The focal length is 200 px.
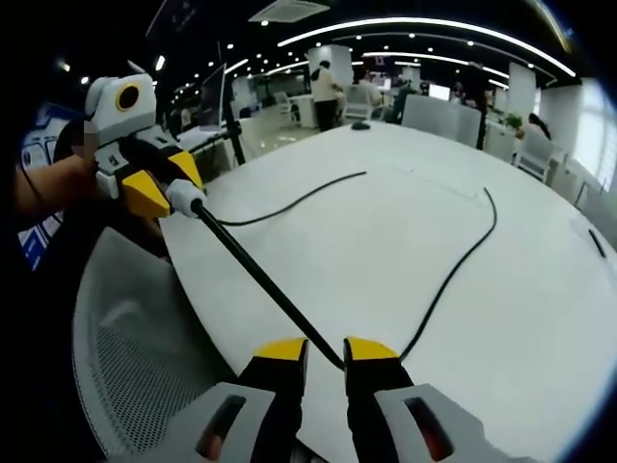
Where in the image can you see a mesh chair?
[144,347]

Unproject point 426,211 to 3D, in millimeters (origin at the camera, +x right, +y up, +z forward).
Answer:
(224, 59, 376)

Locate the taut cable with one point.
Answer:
(259, 277)

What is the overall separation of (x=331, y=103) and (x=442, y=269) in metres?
3.682

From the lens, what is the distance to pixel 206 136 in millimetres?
562

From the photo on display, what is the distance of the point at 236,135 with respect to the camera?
0.716 m

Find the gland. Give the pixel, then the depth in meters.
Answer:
(183, 198), 0.103 meters

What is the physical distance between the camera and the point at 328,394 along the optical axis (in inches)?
6.74

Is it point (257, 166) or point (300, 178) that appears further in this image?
point (257, 166)

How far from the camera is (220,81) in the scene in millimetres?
456

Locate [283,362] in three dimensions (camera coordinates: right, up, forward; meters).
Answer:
(-0.014, -0.051, 0.074)

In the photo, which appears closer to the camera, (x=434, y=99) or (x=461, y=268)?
(x=461, y=268)

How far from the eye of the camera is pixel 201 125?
704 mm

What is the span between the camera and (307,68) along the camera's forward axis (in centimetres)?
433.0

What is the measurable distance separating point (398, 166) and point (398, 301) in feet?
1.451

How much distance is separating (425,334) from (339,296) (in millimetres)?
124

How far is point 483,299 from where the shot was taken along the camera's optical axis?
0.220 meters

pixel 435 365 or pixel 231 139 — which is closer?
pixel 435 365

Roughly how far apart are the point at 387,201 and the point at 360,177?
0.415 ft

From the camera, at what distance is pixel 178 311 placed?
10.00 inches
